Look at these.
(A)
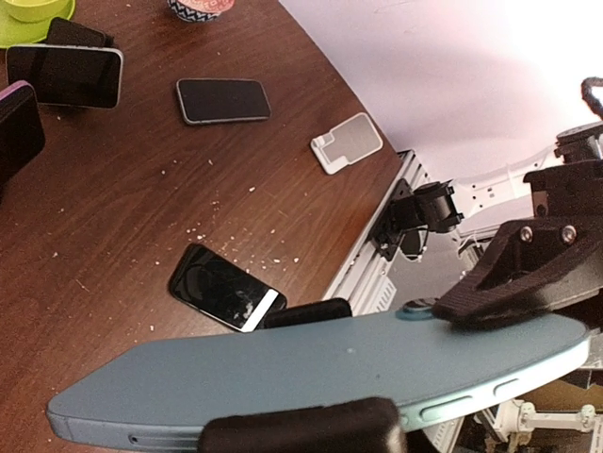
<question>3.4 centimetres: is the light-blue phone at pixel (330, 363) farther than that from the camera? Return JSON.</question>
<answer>{"value": true}</answer>
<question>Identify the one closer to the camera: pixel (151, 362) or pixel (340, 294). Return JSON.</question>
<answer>{"value": "pixel (151, 362)"}</answer>
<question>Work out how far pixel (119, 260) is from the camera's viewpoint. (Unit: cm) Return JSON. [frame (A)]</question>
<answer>{"value_cm": 29.9}</answer>
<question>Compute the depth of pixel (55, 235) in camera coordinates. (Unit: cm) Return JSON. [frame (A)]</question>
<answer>{"value_cm": 25.7}</answer>
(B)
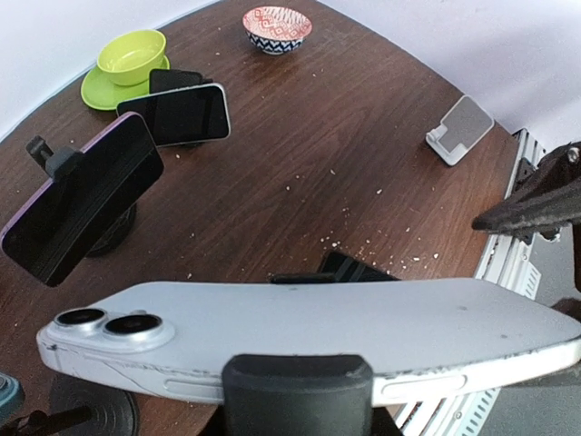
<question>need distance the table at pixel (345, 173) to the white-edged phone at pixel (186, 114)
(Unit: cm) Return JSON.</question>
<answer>{"value_cm": 21.9}</answer>
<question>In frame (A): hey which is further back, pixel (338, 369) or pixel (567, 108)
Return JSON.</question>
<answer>{"value": "pixel (567, 108)"}</answer>
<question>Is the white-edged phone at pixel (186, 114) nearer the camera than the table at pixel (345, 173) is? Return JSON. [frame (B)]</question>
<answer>{"value": true}</answer>
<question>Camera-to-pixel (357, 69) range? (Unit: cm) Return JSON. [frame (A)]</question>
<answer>{"value_cm": 65.3}</answer>
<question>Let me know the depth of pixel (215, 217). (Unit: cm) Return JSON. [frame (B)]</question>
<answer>{"value_cm": 35.1}</answer>
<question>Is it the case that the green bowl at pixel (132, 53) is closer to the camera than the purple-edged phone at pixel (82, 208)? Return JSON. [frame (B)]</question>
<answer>{"value": false}</answer>
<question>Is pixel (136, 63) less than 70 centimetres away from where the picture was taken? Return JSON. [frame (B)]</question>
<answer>{"value": true}</answer>
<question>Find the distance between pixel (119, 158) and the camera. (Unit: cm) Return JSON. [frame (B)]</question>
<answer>{"value_cm": 20.4}</answer>
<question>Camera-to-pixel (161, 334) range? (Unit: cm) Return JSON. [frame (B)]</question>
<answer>{"value_cm": 6.4}</answer>
